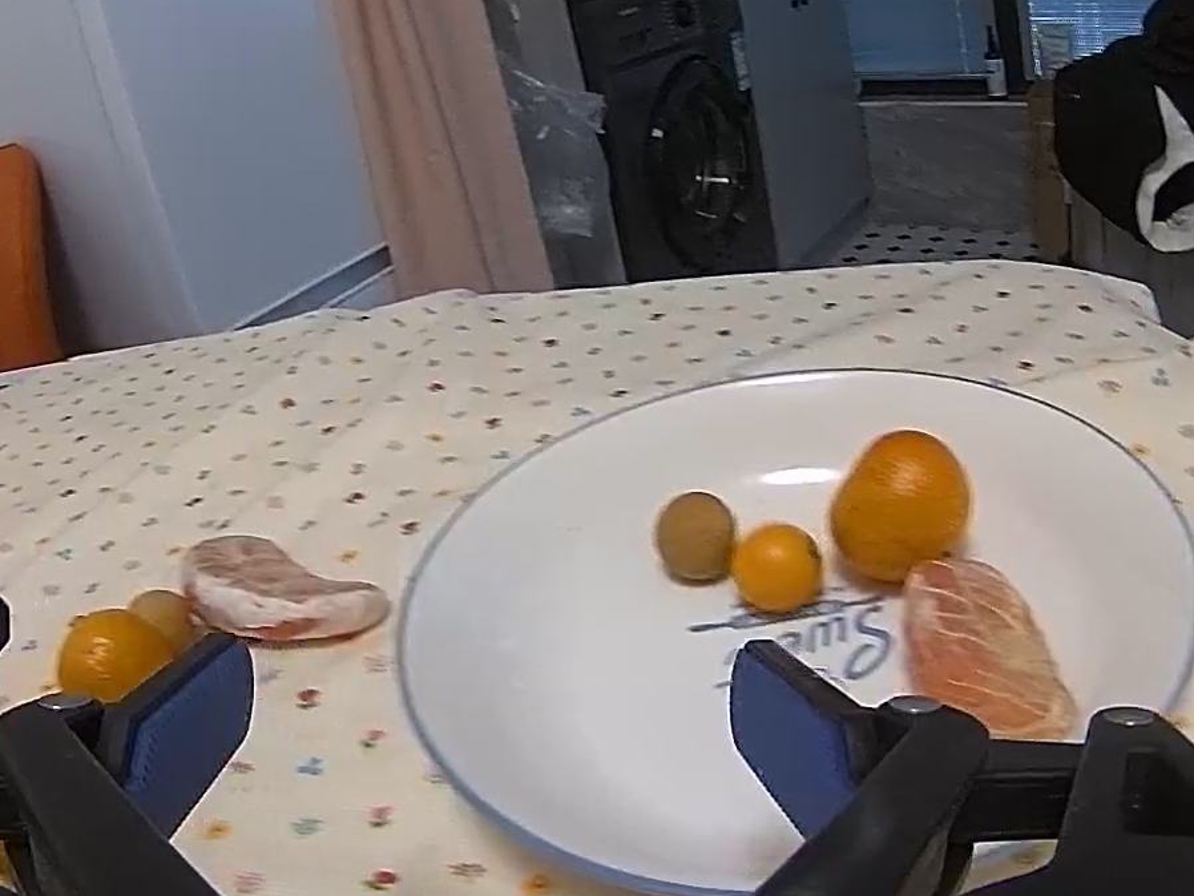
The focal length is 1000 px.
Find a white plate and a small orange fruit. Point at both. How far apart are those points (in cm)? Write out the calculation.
White plate: pixel (564, 674), depth ~ 26.6 cm
Small orange fruit: pixel (778, 572), depth ~ 26.0 cm
Offset across the image ~ 6.4 cm
Depth offset = 26.6 - 26.0 = 0.6 cm
Distance = sqrt(offset across the image**2 + depth offset**2) = sqrt(6.4**2 + 0.6**2) = 6.4 cm
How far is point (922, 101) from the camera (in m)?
2.424
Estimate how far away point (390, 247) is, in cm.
134.3
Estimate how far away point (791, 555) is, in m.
0.260
